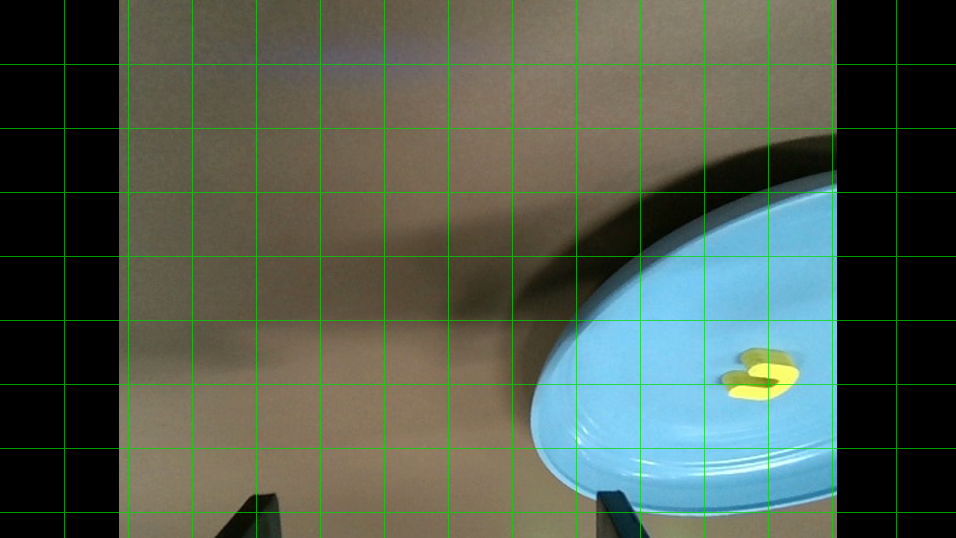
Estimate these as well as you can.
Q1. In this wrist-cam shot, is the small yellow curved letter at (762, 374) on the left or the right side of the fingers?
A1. right

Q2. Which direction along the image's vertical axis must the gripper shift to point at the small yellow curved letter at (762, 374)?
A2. up

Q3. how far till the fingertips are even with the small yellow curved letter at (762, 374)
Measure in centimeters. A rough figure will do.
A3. 5 cm

